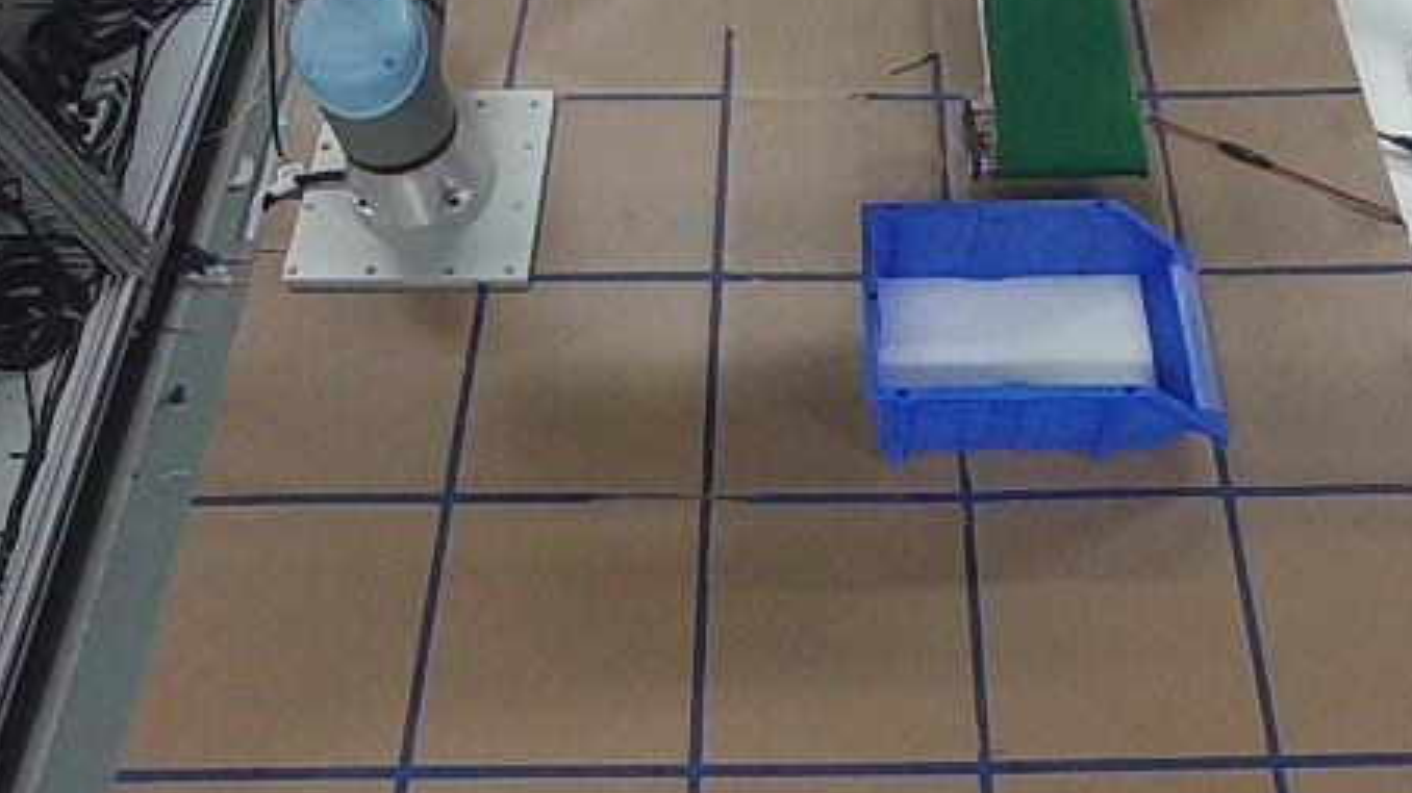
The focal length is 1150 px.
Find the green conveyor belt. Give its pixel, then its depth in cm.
(1060, 88), 121.3 cm
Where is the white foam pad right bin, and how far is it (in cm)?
(929, 329), 111.2 cm
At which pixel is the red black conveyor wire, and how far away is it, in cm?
(1235, 151), 125.5 cm
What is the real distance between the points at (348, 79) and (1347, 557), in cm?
98.4
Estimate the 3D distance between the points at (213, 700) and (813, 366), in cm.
59.8
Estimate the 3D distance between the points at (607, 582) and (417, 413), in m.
0.261
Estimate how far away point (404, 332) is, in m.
1.152
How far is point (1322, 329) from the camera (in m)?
1.145
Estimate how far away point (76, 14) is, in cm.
223.0
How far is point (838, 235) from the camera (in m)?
1.200
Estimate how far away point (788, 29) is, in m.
1.346
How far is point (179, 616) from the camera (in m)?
1.013
